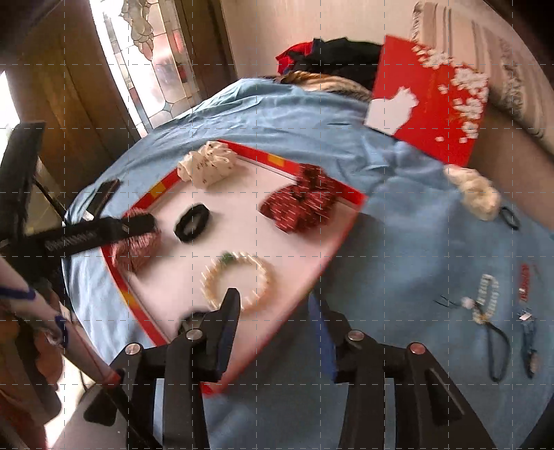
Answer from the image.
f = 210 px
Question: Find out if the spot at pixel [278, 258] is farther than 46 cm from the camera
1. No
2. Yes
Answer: 1

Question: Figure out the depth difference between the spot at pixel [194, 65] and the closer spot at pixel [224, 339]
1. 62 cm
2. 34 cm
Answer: 1

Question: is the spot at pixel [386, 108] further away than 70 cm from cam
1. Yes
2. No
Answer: 2

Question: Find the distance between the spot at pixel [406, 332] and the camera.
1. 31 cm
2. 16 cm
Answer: 2

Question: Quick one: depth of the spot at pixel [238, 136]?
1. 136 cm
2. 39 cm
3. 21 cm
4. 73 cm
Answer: 2

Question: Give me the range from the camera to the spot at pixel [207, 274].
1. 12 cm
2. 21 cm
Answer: 2

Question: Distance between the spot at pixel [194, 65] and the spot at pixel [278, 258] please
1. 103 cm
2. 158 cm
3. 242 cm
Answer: 1

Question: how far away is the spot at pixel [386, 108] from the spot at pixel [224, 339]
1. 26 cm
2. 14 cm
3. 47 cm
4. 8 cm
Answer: 3

